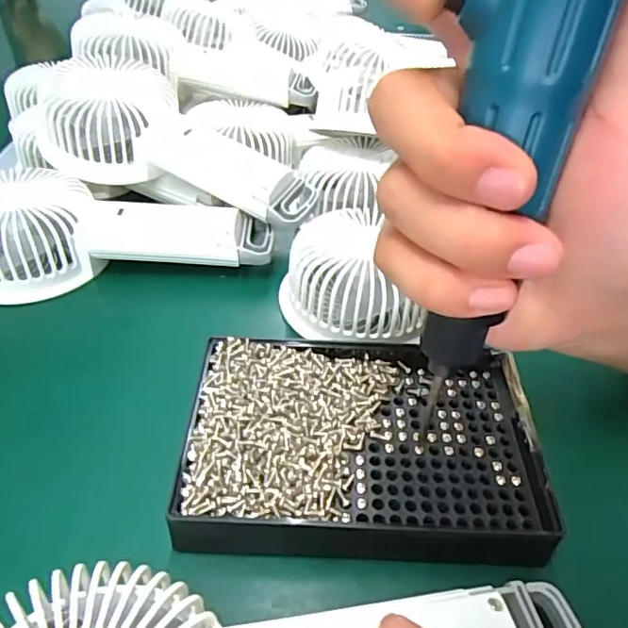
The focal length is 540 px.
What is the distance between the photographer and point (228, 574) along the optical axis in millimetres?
195

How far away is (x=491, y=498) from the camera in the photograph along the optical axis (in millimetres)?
205

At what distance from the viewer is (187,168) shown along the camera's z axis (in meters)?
0.321

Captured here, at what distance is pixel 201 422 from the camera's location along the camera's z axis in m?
0.213

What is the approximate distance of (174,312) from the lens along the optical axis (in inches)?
11.88

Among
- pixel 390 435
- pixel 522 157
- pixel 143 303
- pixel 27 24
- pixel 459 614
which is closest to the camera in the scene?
pixel 522 157

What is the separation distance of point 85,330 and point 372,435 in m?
0.164

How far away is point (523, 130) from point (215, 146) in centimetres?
22.3

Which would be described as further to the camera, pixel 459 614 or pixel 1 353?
pixel 1 353

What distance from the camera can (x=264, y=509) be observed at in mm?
191

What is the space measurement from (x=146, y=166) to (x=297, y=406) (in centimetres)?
18.9

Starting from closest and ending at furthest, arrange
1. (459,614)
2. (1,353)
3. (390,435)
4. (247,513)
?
(459,614)
(247,513)
(390,435)
(1,353)

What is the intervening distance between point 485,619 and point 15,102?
1.473ft

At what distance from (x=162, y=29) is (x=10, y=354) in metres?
0.267

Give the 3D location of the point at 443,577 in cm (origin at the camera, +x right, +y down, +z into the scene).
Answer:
(4.7, 9.5, 19.6)

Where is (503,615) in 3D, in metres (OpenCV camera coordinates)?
(0.057, 0.091, 0.163)

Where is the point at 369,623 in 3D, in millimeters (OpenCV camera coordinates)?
(16, 92, 162)

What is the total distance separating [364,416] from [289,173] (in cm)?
16.0

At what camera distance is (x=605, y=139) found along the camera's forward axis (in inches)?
5.52

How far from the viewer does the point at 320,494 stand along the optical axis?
0.654 feet

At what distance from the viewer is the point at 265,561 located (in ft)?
0.653

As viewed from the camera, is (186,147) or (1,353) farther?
(186,147)

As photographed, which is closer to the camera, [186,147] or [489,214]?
[489,214]
